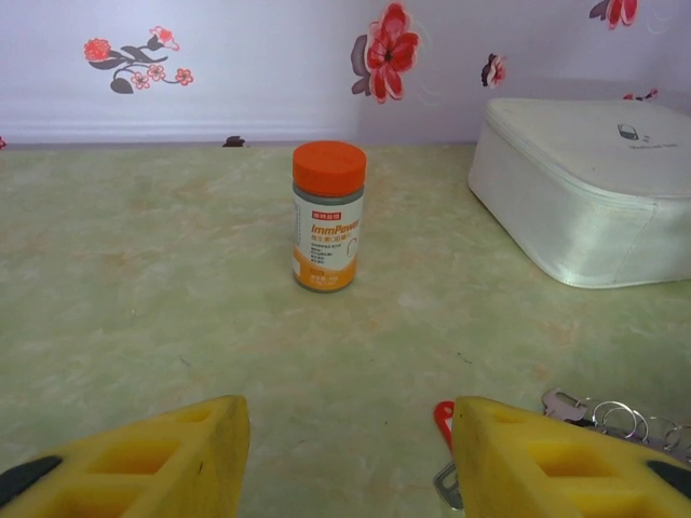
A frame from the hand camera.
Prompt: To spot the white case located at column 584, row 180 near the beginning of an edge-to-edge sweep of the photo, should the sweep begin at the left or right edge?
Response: right

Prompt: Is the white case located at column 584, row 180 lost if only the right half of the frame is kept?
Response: no

